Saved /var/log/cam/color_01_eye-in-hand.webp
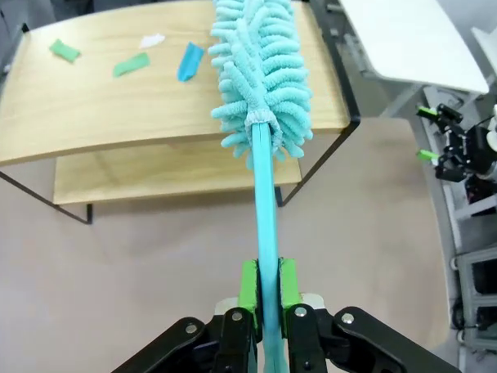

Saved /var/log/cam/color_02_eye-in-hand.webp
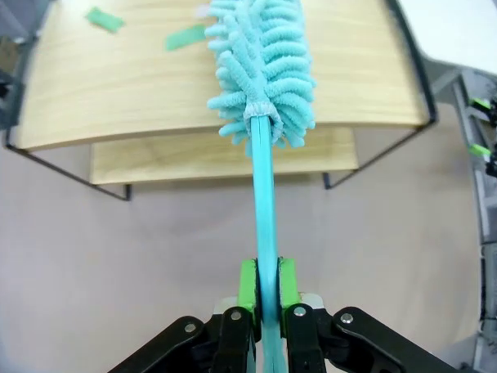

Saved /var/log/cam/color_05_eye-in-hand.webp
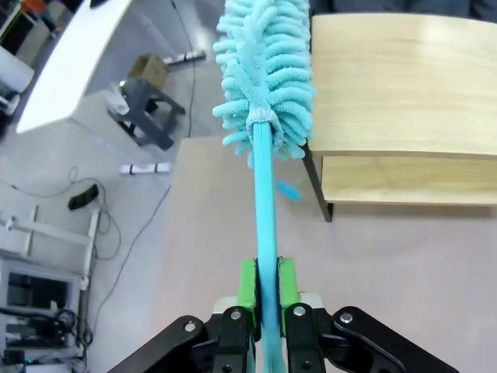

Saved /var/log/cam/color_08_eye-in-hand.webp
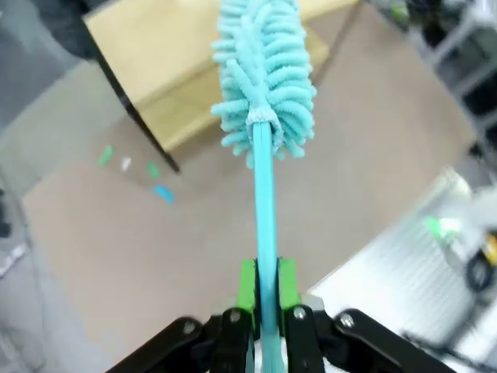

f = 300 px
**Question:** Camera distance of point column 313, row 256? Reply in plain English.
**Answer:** About 64.4 cm.

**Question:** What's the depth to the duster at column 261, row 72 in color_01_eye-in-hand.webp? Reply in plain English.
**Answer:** Somewhere near 14.8 cm.

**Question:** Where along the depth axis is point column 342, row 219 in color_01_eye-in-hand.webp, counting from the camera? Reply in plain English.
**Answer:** 62.0 cm, roughly.

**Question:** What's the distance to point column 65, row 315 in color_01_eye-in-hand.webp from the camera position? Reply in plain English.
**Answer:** Somewhere near 48.7 cm.

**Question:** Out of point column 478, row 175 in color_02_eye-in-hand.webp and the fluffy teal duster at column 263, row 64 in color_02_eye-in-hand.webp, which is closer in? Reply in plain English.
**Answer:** That's the fluffy teal duster at column 263, row 64 in color_02_eye-in-hand.webp.

